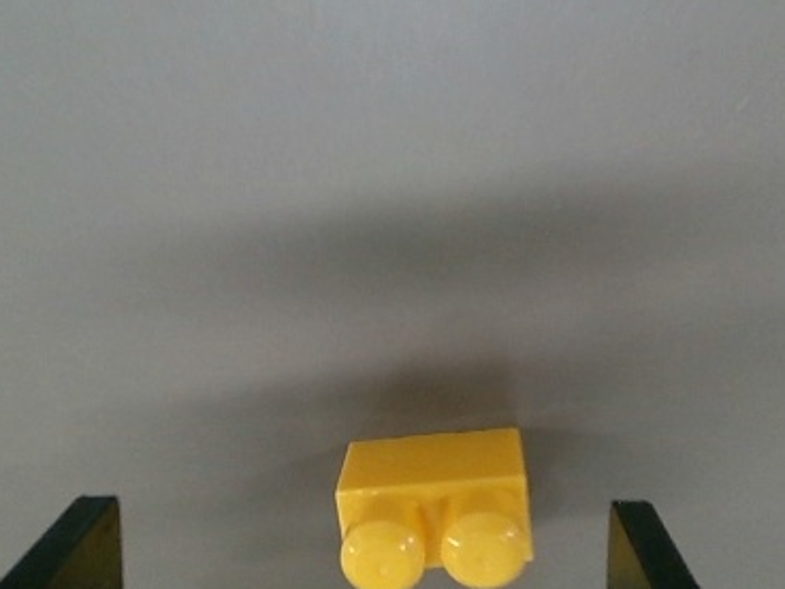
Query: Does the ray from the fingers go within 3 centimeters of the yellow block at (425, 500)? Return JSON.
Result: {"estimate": false}
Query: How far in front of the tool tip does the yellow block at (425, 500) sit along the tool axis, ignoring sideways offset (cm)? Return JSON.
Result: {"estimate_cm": 10.7}
